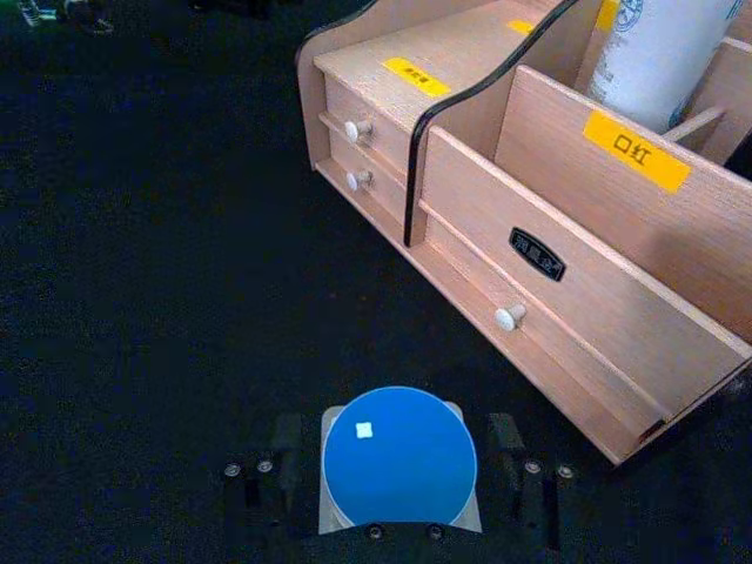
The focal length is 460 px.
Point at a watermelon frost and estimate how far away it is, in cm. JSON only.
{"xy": [400, 457], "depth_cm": 16.0}
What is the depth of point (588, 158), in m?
0.225
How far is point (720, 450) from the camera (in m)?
0.219
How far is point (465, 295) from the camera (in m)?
0.266
